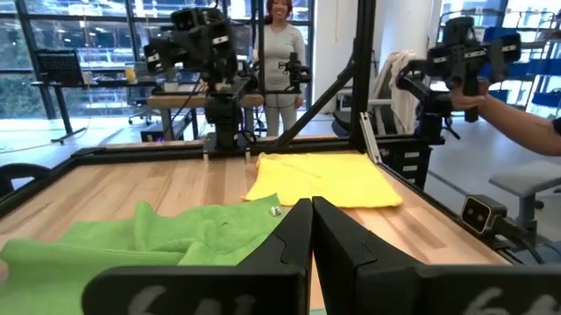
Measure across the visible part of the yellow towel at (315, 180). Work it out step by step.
True size ≈ 27.4 cm
Endpoints: (256, 180), (387, 180)
Apparent size = 387 - 256 = 131 px
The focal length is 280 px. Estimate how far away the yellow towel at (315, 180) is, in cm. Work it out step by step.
Depth = focal length * true size / apparent size = 280 * 27.4 / 131 = 58.6 cm
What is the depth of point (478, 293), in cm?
3.5
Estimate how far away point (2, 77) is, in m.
3.434
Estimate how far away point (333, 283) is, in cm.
7.6
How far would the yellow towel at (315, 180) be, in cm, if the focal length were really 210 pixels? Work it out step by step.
Depth = focal length * true size / apparent size = 210 * 27.4 / 131 = 43.9 cm
